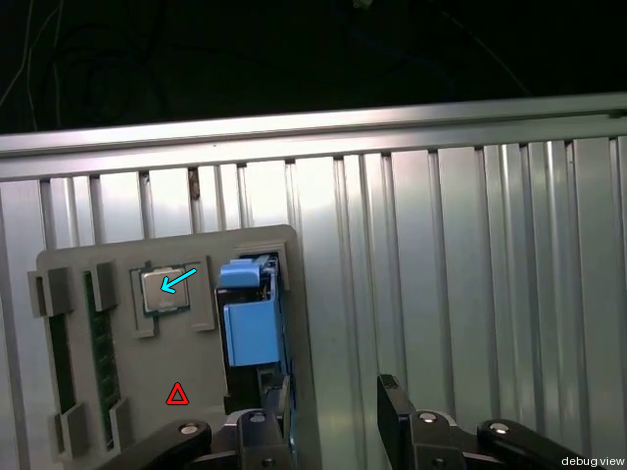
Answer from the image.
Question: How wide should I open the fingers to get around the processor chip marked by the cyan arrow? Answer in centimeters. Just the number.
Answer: 3.3

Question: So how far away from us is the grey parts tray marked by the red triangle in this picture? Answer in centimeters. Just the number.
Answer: 31.1

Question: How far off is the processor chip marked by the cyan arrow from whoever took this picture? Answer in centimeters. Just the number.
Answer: 29.9

